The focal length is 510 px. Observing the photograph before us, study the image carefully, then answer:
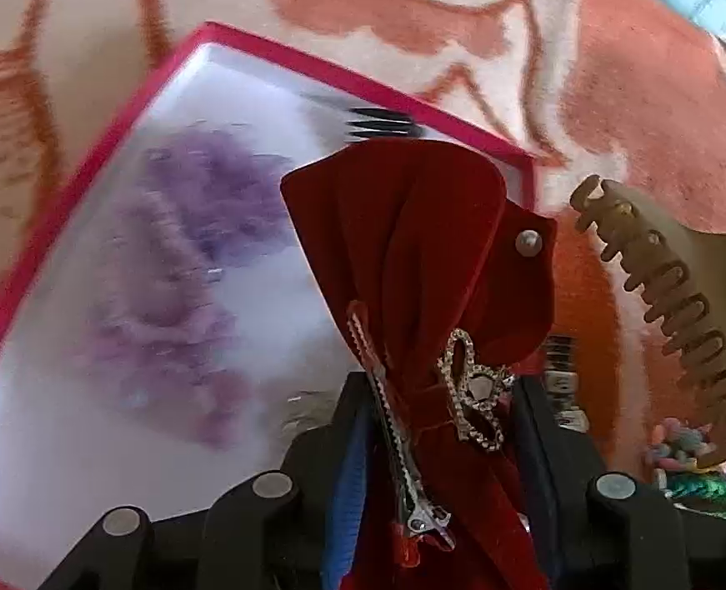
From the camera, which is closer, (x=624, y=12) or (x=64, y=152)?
(x=64, y=152)

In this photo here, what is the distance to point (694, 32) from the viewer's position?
0.415m

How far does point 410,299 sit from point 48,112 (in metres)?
0.236

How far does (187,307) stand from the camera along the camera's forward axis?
0.604ft

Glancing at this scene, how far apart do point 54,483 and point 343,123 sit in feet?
0.746

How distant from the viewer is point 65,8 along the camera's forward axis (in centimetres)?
25.8

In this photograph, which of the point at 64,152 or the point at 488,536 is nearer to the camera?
the point at 488,536

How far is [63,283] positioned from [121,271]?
0.037 m

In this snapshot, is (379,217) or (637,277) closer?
(379,217)

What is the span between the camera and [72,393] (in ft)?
0.573

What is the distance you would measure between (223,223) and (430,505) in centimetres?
14.1

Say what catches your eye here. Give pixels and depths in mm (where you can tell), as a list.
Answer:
- pink-rimmed white box (49, 252): 184 mm
- green braided band (701, 487)
- purple scrunchie (175, 278): 182 mm
- red velvet bow clip (417, 262): 111 mm
- black comb (373, 119): 273 mm

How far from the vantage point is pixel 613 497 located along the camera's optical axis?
0.069 metres

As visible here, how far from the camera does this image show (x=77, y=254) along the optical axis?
0.650ft

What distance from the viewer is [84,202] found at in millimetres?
201

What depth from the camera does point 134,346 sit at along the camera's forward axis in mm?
176

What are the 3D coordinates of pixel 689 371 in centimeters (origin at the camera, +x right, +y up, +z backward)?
(11.4, -2.9, -15.5)

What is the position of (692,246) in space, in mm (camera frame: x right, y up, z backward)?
(123, 17, -164)
